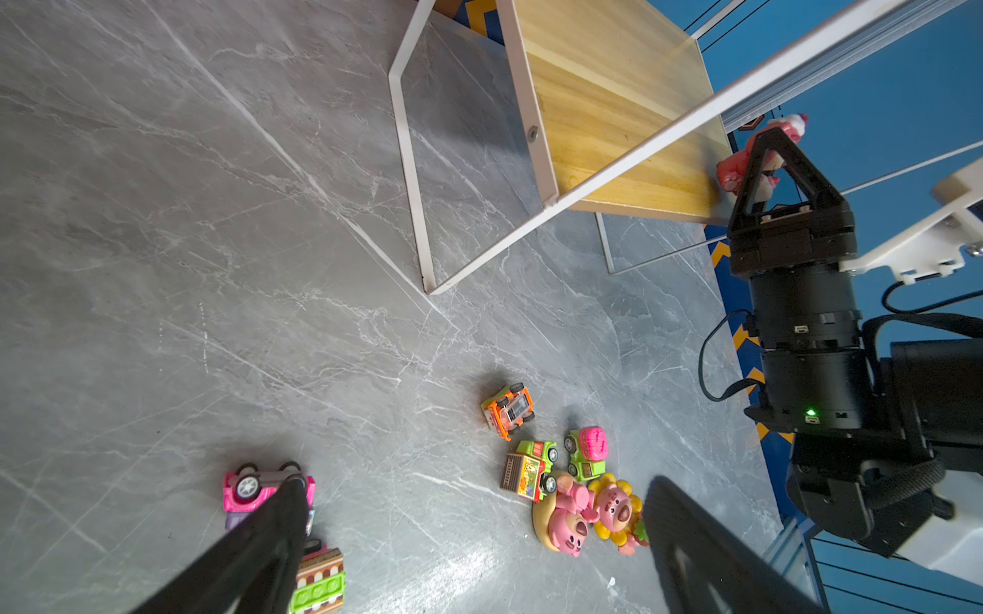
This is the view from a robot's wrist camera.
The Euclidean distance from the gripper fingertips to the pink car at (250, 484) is sixteen centimetres.
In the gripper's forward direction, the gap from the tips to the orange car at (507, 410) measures sixteen centimetres.
